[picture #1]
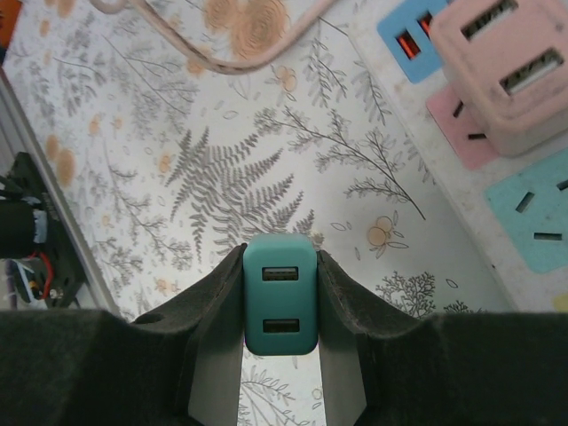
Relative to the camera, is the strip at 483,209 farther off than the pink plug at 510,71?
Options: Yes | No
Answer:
Yes
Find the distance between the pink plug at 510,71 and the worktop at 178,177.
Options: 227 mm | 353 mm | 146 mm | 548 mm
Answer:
227 mm
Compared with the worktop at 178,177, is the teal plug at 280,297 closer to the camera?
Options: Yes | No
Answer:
Yes
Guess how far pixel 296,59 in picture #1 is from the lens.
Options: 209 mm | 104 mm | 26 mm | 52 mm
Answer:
209 mm
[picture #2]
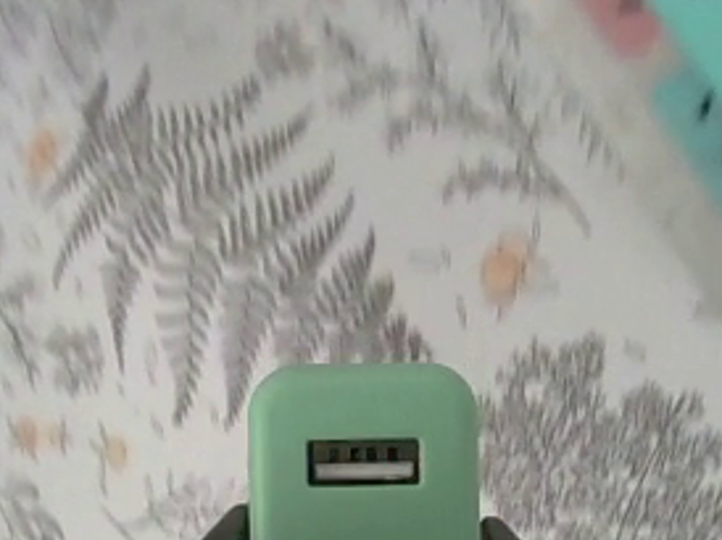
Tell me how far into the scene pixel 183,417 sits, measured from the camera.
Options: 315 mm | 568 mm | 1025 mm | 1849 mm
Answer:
315 mm
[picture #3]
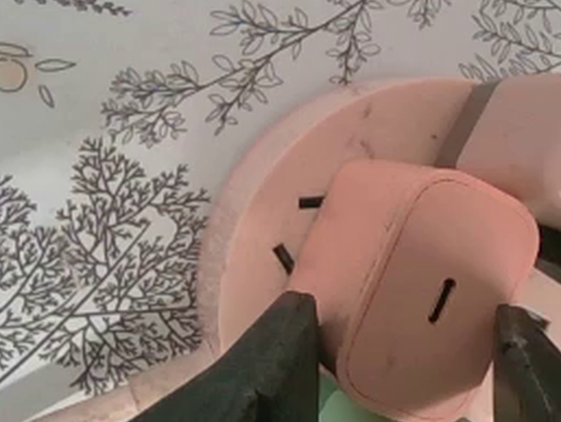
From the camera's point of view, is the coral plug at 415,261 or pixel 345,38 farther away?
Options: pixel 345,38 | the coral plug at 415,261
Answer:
pixel 345,38
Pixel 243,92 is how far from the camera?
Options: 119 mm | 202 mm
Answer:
202 mm
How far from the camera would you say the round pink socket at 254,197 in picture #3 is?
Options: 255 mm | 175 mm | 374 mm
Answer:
175 mm
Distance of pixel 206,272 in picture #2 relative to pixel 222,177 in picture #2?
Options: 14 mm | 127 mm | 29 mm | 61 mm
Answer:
29 mm
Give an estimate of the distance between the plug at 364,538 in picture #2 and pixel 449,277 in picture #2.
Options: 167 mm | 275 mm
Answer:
167 mm
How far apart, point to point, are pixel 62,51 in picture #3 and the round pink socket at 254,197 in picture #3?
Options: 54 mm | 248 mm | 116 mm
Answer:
54 mm
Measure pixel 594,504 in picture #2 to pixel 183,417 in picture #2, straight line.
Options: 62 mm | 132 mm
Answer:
132 mm
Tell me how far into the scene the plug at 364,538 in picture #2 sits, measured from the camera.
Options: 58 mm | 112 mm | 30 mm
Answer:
112 mm
